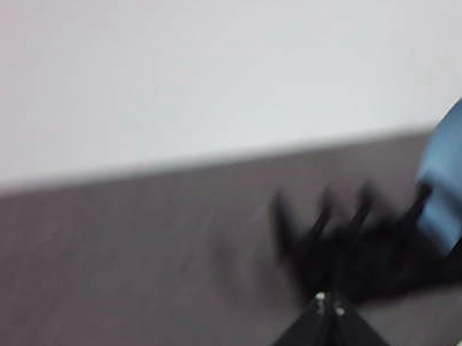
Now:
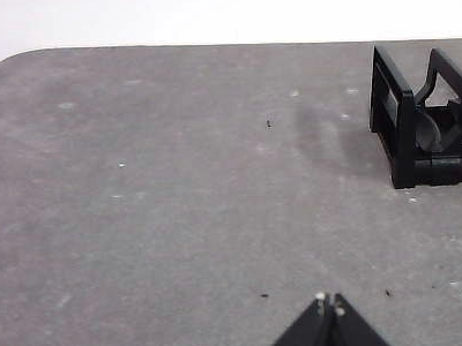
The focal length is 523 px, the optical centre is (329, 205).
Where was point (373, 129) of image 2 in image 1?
[281, 263]
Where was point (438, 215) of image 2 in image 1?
hidden
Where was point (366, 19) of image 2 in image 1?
[262, 135]
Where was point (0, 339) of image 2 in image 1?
out of view
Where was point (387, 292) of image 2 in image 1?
out of view
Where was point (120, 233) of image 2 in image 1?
out of view
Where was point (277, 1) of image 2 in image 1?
[178, 131]
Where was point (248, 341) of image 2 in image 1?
out of view
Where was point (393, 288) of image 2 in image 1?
out of view
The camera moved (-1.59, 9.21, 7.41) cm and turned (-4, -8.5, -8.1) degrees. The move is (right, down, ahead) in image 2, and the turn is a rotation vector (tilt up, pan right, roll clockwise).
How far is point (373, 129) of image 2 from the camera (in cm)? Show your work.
Match in image 1: (281, 263)
Lens distortion: small
Without the rotation = (281, 263) rotated by (4, 8.5, 8.1) degrees = (354, 224)
Disparity in y = 224 - 129 = 95 px
Pixels from centre = 224 - 205 = 19 px
Depth = (focal length * move down - pixels from centre * move ahead) / disparity = (523 * 9.21 - 19 * 7.41) / 95 = (4816.83 - 140.79) / 95 = 4676.04 / 95 = 49.2 cm
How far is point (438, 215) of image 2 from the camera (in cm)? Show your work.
Match in image 1: hidden, so can't triangulate
Depth by eye ~ 37.7 cm
